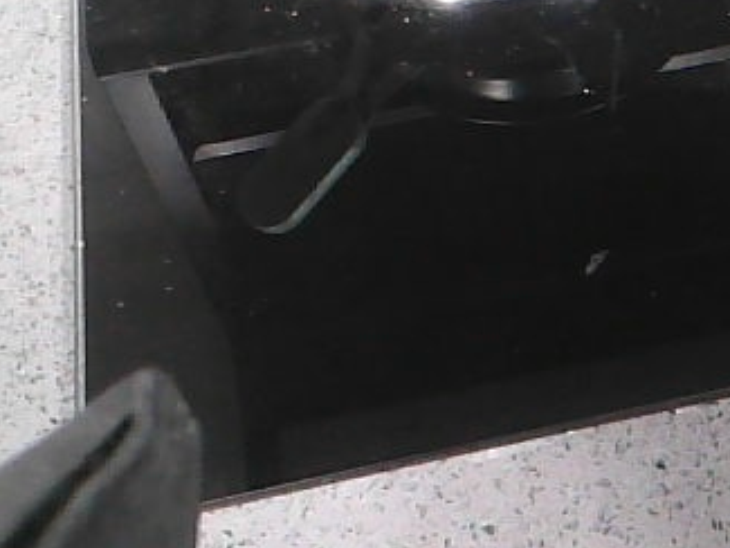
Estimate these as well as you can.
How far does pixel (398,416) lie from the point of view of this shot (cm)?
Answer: 29.9 cm
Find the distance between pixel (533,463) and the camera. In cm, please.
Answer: 28.9 cm
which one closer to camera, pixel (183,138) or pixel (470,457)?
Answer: Pixel (470,457)
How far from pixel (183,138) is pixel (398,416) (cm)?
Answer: 11.9 cm
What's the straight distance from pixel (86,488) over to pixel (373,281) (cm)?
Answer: 23.2 cm
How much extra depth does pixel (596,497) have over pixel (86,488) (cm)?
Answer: 19.2 cm
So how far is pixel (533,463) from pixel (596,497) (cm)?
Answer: 1.8 cm
